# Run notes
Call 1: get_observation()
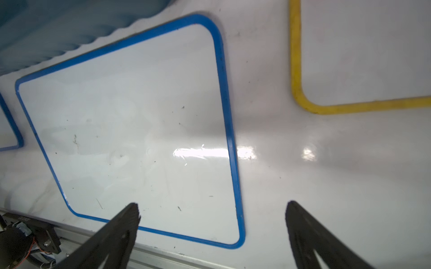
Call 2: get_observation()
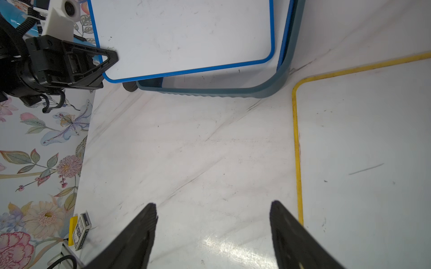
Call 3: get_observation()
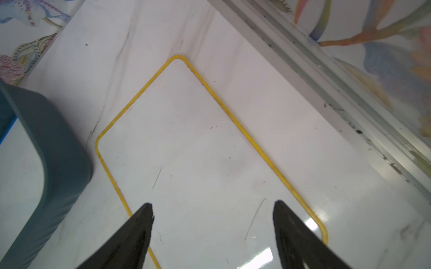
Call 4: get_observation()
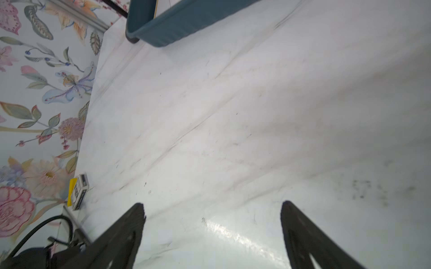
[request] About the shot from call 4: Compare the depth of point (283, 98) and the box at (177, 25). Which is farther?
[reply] Looks like the box at (177, 25).
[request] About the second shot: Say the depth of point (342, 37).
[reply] Roughly 0.216 m from the viewpoint.
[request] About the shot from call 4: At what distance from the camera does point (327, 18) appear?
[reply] That's 0.169 m.
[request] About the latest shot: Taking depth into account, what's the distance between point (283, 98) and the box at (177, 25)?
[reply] My estimate is 0.231 m.
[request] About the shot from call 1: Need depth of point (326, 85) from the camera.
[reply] I'd say 0.104 m.
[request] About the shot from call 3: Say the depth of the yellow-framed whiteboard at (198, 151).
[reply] Estimated at 0.218 m.
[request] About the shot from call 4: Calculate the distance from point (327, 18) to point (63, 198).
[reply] It comes to 0.946 m.
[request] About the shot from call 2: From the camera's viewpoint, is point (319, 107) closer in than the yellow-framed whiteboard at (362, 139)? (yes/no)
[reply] no
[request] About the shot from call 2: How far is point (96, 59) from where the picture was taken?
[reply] About 0.272 m.
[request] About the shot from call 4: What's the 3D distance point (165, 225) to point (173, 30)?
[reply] Roughly 0.342 m.
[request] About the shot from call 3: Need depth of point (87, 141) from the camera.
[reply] That's 0.274 m.
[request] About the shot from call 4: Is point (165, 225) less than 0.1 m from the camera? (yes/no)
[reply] no
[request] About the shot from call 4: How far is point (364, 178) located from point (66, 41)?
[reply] Roughly 0.925 m.
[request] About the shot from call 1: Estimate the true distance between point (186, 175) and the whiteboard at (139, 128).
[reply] I'd say 0.071 m.
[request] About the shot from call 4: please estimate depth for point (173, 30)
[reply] It's 0.296 m away.
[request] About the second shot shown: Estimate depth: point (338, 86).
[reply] I'd estimate 0.209 m.
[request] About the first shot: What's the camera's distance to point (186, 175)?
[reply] Depth: 0.164 m.
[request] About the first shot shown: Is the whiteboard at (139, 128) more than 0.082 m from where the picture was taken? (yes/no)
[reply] yes
